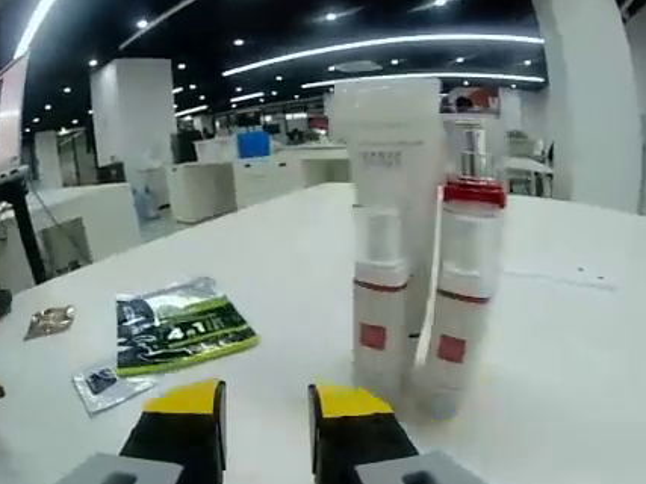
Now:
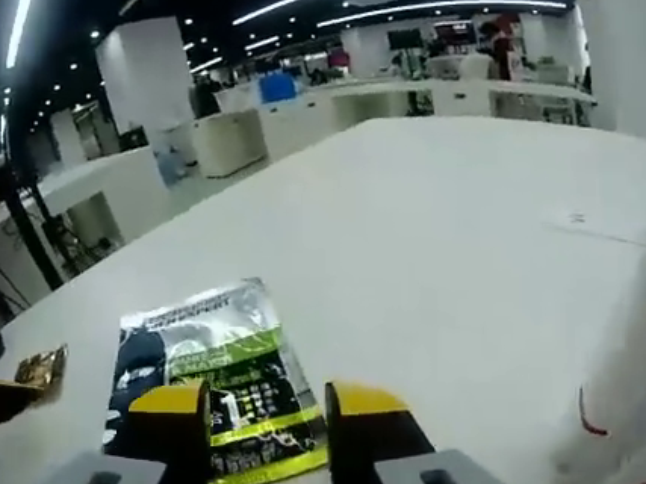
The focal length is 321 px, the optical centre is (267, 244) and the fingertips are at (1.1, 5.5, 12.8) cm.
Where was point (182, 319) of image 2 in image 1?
[166, 295]
